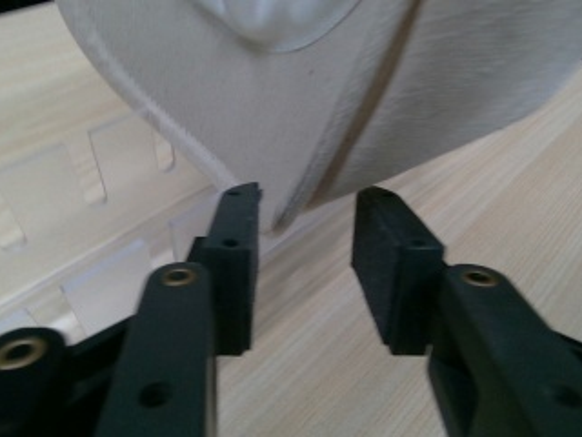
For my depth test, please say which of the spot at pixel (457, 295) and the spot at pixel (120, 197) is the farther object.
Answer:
The spot at pixel (120, 197)
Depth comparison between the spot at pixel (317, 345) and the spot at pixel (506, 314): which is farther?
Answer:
The spot at pixel (317, 345)
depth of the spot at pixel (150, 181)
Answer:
~201 mm
